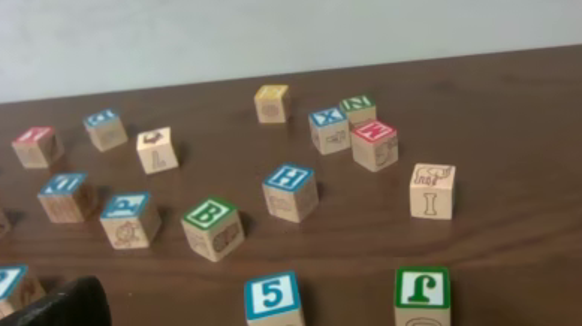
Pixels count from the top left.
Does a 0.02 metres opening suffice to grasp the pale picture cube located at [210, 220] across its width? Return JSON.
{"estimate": false}
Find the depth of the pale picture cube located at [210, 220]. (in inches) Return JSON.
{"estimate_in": 13}
